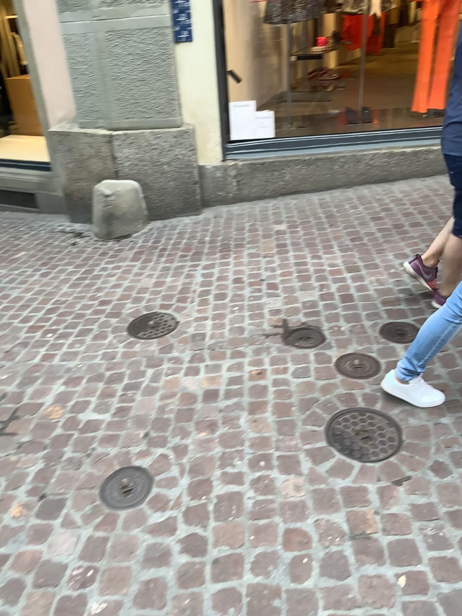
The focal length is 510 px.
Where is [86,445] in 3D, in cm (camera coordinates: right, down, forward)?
(-61, 61, 218)

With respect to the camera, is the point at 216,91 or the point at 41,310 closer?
the point at 41,310

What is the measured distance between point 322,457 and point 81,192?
11.3 feet

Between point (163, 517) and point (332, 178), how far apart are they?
3393 mm

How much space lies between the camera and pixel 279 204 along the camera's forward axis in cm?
436

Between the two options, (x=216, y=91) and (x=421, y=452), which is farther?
(x=216, y=91)

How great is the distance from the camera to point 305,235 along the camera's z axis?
3.76m

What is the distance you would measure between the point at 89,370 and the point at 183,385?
55cm

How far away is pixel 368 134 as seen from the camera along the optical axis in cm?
445

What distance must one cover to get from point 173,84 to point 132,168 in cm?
74

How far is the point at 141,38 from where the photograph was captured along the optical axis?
3.79 meters

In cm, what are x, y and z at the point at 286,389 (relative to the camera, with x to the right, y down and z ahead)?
(26, 40, 233)

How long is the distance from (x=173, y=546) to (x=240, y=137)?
3505 millimetres

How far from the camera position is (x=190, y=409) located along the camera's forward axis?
2.30 metres

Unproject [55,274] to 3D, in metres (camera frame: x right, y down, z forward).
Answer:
(-1.28, -0.20, 3.75)

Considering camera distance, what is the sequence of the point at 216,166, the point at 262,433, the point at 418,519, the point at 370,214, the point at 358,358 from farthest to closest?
1. the point at 216,166
2. the point at 370,214
3. the point at 358,358
4. the point at 262,433
5. the point at 418,519

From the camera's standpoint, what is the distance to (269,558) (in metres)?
1.61

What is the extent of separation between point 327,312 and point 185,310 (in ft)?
2.75

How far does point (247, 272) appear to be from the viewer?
3.38m

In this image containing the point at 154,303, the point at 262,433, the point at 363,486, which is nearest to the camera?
the point at 363,486

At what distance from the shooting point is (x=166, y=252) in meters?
3.81

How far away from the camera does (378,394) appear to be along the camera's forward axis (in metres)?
2.23

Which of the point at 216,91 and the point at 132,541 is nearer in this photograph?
the point at 132,541
